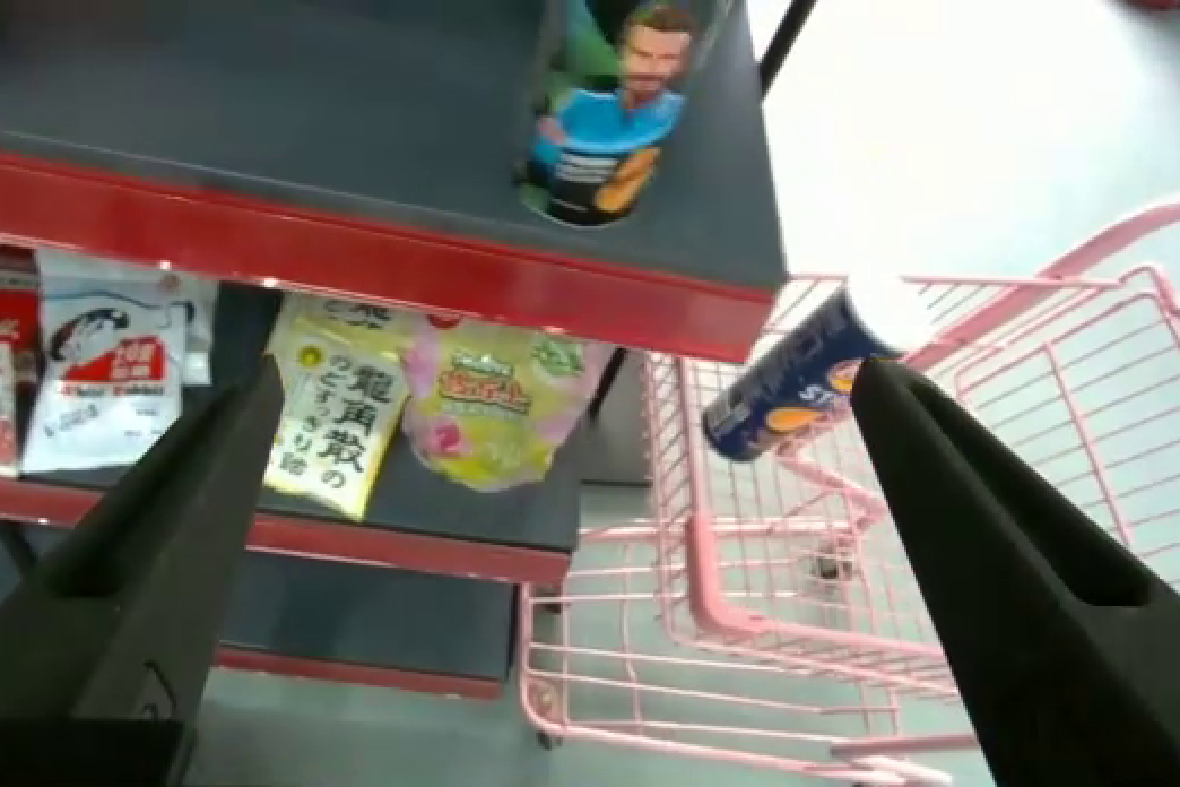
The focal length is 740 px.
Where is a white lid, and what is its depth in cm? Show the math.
Position in the image: (891, 313)
Endpoints: (870, 273), (909, 352)
Size in pixels = √((909 - 870)² + (352 - 273)²) = 88 px
True size ≈ 6.2 cm
Depth = focal length × true size / size in pixels = 740 × 6.2 / 88 = 52.1 cm
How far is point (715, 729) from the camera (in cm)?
113.0
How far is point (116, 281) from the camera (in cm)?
69.9
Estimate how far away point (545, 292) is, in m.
0.338
